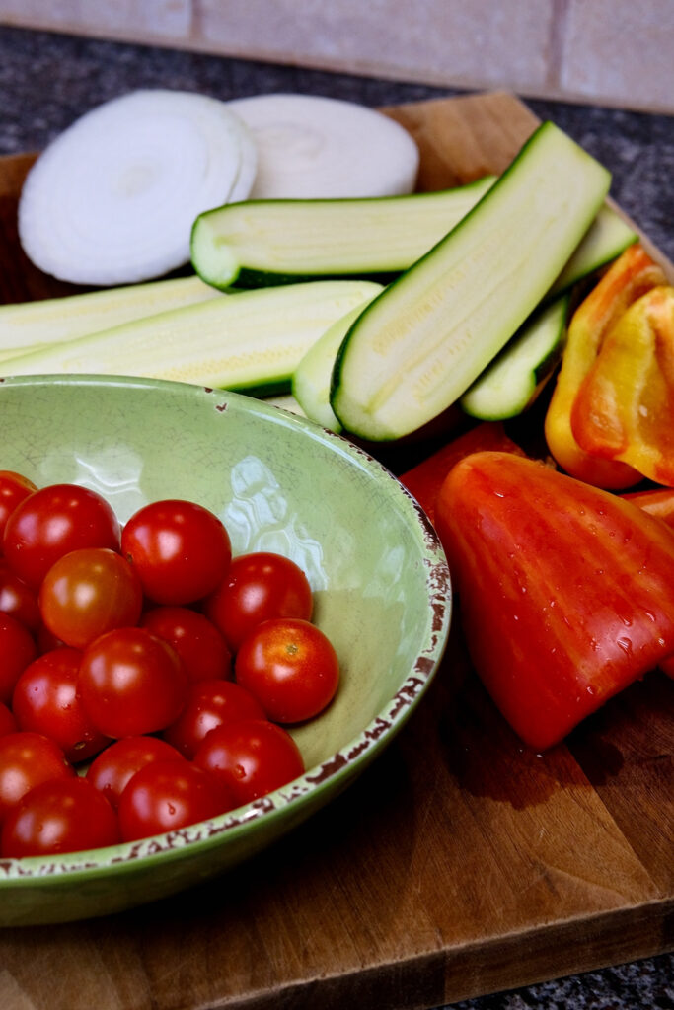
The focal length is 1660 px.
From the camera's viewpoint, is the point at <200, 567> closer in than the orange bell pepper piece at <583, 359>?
Yes
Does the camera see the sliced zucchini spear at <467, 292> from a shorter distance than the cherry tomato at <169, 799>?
No
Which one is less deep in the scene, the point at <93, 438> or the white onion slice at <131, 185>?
the point at <93, 438>
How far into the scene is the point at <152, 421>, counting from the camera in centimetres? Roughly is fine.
It's about 49 cm away.
